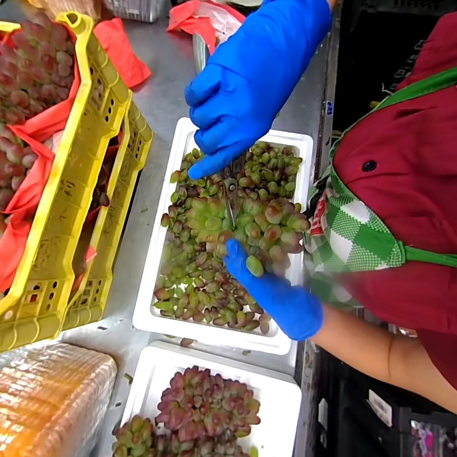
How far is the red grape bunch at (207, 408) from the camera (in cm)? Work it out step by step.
Endpoints: (157, 404), (260, 404)
Actual size ≈ 17.0 cm
Size in pixels = 260 - 157 = 103 px
Focal length ≈ 240 px
Depth = focal length × actual size / size in pixels = 240 × 17.0 / 103 = 39.6 cm
